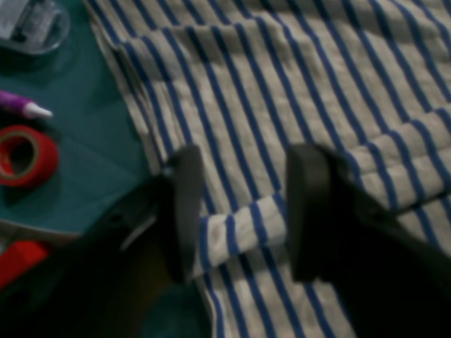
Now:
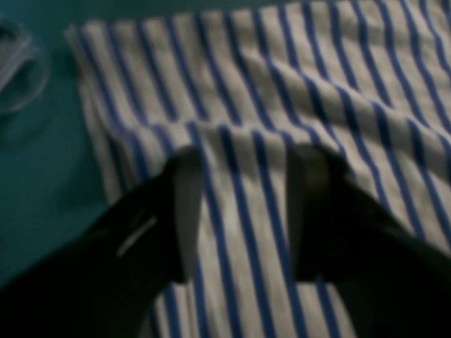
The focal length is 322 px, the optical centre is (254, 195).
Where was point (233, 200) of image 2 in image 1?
[207, 81]
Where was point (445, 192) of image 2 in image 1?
[379, 43]
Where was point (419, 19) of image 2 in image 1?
out of view
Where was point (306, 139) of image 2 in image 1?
[254, 25]
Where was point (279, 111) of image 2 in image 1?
[234, 11]
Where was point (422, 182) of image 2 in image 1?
[358, 40]
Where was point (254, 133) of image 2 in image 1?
[213, 27]
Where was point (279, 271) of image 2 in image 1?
[245, 123]
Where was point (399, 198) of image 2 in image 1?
[339, 57]
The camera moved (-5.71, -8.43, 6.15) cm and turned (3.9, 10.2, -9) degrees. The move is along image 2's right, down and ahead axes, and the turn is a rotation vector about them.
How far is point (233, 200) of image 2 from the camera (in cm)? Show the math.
Match in image 1: (207, 81)
Lens distortion: small
With the camera's turn undone = (207, 81) rotated by (-3.9, -10.2, 9) degrees = (166, 91)
Parallax in y = 91 - 200 = -109 px
Pixels from centre = 91 - 195 = -104 px
Depth = (focal length × move down - pixels from centre × move ahead) / parallax = (322 × (-8.43) - (-104) × 6.15) / (-109) = (-2714.46 - (-639.6)) / (-109) = -2074.86 / (-109) = 19.0 cm
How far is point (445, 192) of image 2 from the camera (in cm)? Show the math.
Match in image 1: (379, 43)
Lens distortion: small
With the camera's turn undone = (379, 43) rotated by (-3.9, -10.2, 9) degrees = (333, 92)
Parallax in x = 333 - 445 = -112 px
Pixels from centre = 333 - 254 = 79 px
Depth = (focal length × move right - pixels from centre × move ahead) / parallax = (322 × (-5.71) - 79 × 6.15) / (-112) = (-1838.62 - 485.85) / (-112) = -2324.47 / (-112) = 20.8 cm
